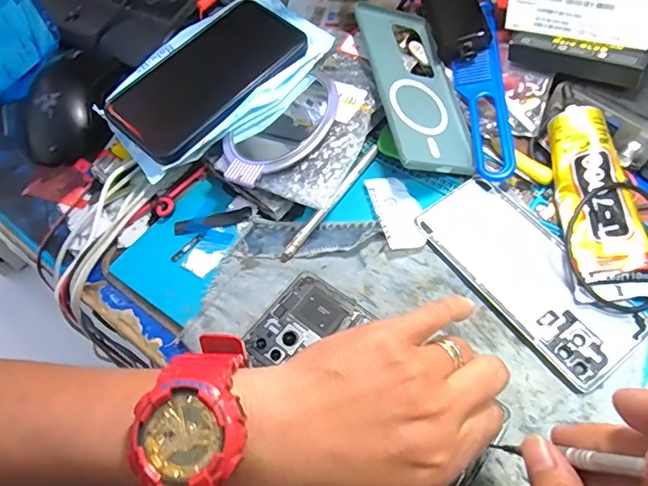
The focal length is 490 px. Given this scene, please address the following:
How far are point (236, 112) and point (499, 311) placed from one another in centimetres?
24.1

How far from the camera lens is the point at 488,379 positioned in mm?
246

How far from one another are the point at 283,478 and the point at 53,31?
0.488 metres

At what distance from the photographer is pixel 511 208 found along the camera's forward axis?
0.369m

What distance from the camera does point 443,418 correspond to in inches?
9.10

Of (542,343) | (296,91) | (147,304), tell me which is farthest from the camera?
(296,91)

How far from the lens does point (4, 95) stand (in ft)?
1.562

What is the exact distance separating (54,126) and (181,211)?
0.141m

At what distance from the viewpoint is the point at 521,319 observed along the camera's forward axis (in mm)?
321

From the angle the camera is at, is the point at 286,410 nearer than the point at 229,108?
Yes

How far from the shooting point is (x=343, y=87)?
0.403 m

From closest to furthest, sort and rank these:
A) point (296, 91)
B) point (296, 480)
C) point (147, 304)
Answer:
point (296, 480), point (147, 304), point (296, 91)

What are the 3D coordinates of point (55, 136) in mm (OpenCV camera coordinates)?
(-230, -91, 422)

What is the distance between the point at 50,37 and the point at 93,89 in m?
0.097

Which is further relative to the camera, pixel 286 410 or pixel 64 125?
pixel 64 125

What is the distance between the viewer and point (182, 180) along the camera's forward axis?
40.0cm

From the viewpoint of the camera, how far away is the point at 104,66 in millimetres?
465

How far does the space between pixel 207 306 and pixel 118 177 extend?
13.6cm

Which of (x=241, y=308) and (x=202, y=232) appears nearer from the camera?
(x=241, y=308)

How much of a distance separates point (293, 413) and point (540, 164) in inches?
11.09

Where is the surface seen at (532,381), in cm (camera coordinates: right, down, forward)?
(13.1, 8.7, 30.5)

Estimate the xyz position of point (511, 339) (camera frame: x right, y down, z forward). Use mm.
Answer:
(124, 64, 321)

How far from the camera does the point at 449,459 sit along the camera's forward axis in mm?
228
